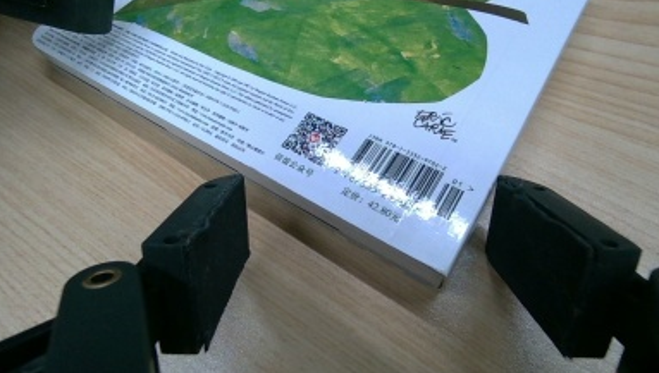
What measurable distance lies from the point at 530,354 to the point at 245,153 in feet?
0.318

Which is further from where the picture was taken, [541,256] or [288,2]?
[288,2]

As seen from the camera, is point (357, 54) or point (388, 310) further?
point (357, 54)

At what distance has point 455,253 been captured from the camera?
3.30 inches

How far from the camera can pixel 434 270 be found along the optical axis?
0.088 meters

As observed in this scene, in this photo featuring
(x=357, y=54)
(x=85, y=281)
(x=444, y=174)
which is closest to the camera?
(x=85, y=281)

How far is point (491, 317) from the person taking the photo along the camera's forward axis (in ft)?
0.327

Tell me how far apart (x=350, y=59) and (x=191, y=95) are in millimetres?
56

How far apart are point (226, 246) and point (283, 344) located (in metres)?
0.039

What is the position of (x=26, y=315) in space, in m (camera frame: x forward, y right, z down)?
(0.112, -0.090, 0.038)

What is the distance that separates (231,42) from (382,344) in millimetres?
116

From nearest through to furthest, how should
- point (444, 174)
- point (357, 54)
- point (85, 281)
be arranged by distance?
point (85, 281) < point (444, 174) < point (357, 54)

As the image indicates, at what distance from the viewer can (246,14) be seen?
0.146m

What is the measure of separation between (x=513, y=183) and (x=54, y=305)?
132 millimetres

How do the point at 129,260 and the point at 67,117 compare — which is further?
the point at 67,117

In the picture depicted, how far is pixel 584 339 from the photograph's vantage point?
0.065 m

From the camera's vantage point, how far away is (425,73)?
0.122 m

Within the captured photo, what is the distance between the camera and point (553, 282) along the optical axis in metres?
0.069

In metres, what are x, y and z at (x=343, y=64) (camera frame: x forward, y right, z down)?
(0.128, 0.005, -0.042)

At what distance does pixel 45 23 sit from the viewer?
12.6cm

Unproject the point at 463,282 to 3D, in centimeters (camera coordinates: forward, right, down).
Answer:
(10.5, 3.8, 2.7)

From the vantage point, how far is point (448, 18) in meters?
0.132
